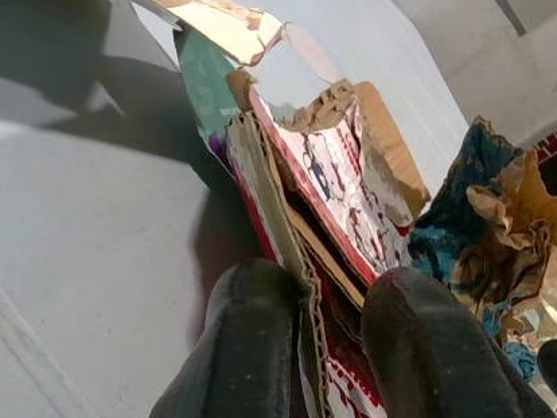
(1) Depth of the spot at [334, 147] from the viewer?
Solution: The depth is 19.3 centimeters.
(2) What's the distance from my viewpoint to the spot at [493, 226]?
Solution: Somewhere near 22.9 centimeters.
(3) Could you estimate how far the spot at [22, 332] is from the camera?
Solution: The depth is 9.4 centimeters.
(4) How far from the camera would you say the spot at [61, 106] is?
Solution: About 13.5 centimeters.
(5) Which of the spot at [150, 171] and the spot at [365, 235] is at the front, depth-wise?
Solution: The spot at [150, 171] is nearer the lens.
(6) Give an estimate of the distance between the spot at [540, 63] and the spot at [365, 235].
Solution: roughly 87.5 centimeters
